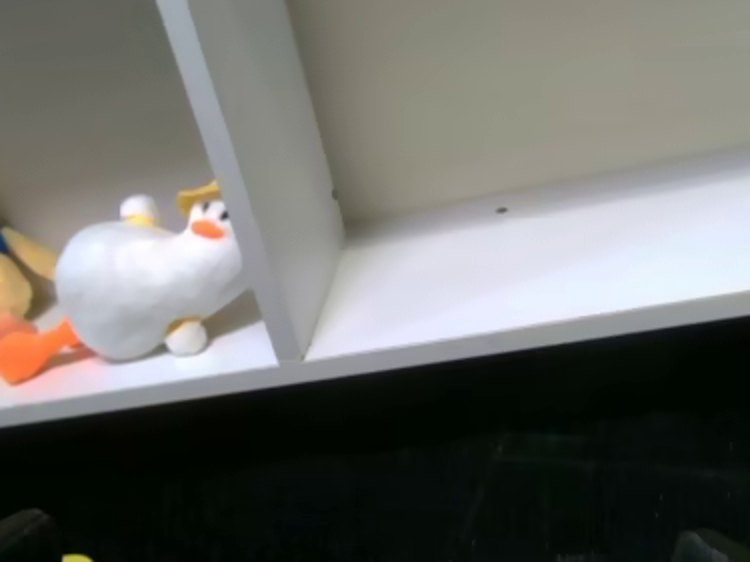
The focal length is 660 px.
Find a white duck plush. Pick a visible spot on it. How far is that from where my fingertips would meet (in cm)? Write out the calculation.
Where the fingertips would meet: pixel (374, 529), depth ≈ 9.9 cm
White duck plush: pixel (147, 279), depth ≈ 34.1 cm
Forward = object depth − fingertip depth = 34.1 − 9.9 = 24.2 cm
Right of the fingertips ≈ -11.8 cm
Down from the fingertips ≈ -5.6 cm
Total distance = √(forward² + right² + down²) = √(24.2² + (-11.8)² + (-5.6)²) = 27.5 cm
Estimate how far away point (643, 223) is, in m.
0.38
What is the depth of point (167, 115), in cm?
42.8
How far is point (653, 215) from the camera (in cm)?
38.9
